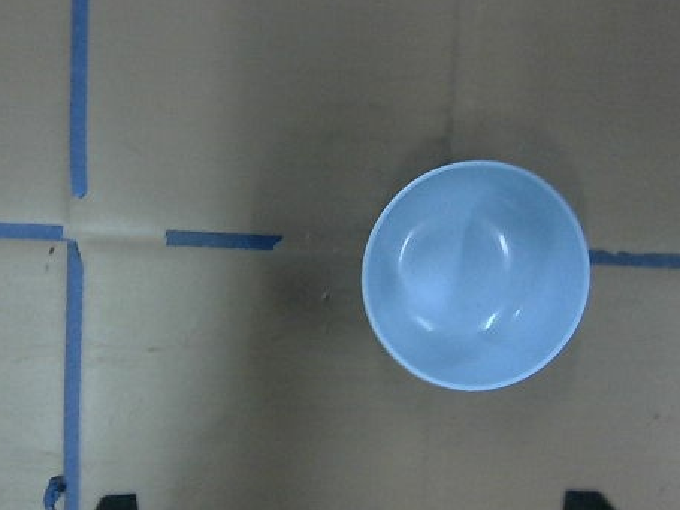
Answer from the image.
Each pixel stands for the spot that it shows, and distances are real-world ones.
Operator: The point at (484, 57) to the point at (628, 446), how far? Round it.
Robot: 11 inches
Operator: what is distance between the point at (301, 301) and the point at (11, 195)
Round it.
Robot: 8 inches
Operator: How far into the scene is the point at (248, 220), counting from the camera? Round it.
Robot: 18 inches
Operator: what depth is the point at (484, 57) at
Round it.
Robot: 18 inches
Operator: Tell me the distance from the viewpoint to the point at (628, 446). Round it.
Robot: 20 inches
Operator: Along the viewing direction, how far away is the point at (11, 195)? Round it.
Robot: 17 inches
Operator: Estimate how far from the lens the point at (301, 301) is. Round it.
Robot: 18 inches
